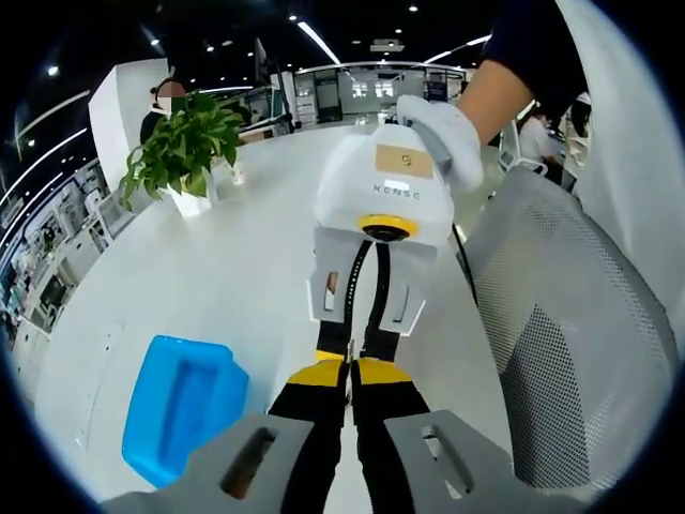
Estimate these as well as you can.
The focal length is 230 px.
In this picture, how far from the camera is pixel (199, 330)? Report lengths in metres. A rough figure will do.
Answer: 0.25 meters or so.
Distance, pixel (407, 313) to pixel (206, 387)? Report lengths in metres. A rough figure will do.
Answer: Just about 0.23 meters.
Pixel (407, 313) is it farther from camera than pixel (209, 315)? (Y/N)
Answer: N
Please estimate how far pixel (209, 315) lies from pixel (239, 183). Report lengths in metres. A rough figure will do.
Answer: Just about 0.56 meters.
